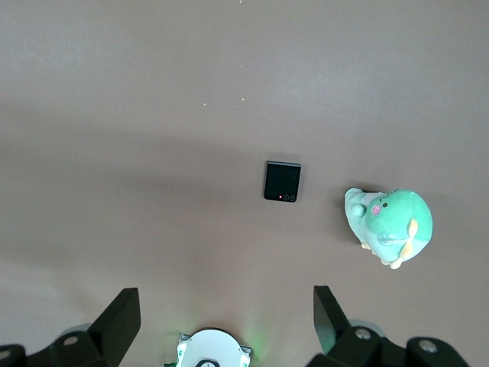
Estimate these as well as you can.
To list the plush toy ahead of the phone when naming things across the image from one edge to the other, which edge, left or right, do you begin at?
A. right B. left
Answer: A
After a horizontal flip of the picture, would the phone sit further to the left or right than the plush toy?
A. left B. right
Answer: B
